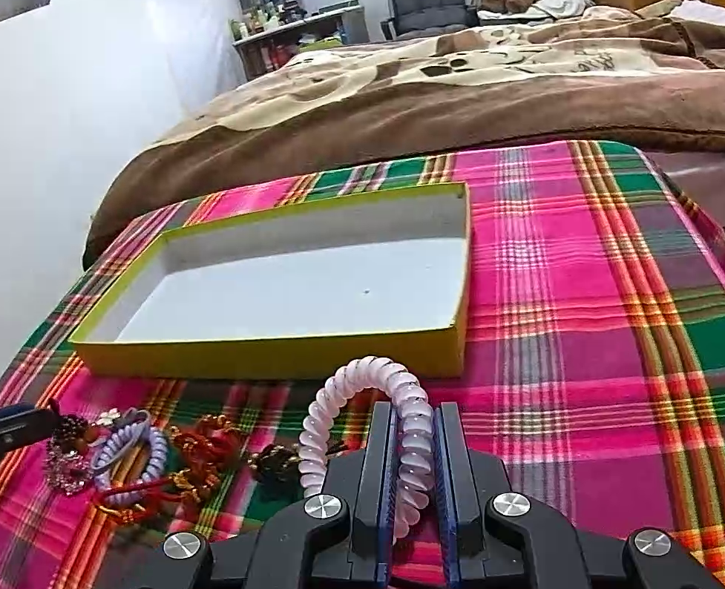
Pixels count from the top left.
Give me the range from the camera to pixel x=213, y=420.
about 219 mm
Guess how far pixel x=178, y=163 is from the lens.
about 889 mm
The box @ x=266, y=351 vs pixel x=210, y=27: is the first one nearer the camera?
yes
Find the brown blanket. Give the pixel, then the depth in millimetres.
x=489, y=102, 769 mm
